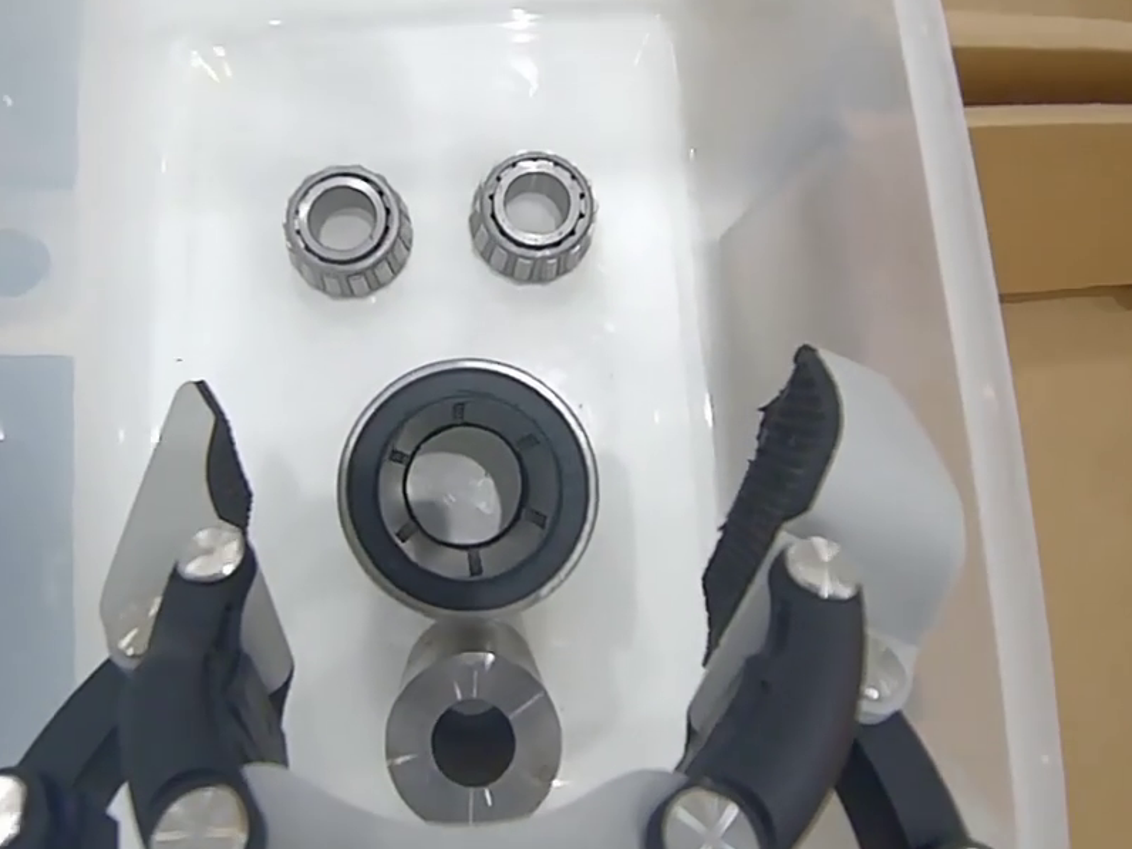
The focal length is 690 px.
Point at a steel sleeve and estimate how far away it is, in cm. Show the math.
Pixel: (474, 740)
Edges: (387, 723), (558, 723)
Apparent size = 558 - 387 = 171 px
Physical size ~ 3.6 cm
Distance from the camera = focal length * physical size / apparent size = 690 * 3.6 / 171 = 14.5 cm
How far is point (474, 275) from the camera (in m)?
0.212
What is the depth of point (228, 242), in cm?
21.2
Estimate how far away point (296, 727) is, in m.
0.191
